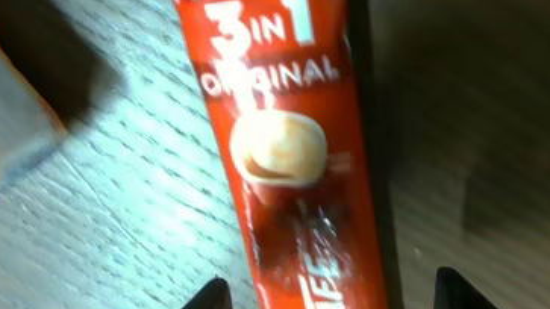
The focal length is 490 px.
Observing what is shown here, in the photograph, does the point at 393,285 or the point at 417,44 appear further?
the point at 393,285

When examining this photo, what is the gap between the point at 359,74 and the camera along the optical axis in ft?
0.313

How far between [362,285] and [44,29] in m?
0.083

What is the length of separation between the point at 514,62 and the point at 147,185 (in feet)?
0.270

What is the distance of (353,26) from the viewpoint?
3.60 inches

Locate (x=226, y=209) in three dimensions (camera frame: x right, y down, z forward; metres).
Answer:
(-0.011, 0.012, 0.114)

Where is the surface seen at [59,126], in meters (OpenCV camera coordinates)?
(-0.044, -0.006, 0.106)

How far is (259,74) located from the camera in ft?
0.275

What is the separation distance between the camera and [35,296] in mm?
136

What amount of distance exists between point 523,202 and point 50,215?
0.357 ft

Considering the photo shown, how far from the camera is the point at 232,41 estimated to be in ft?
0.271

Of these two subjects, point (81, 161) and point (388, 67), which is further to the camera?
point (81, 161)

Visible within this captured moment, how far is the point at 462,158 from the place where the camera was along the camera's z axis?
0.098 metres

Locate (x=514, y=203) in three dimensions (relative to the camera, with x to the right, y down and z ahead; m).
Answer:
(0.051, 0.011, 0.100)

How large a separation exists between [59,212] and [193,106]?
0.045m

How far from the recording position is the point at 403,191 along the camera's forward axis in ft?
0.341

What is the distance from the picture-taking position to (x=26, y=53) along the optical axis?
0.350 feet

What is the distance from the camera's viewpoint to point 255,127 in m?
0.088

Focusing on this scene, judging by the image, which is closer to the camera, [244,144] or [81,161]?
[244,144]

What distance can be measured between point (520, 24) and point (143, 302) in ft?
0.358

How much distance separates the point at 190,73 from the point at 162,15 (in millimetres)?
12
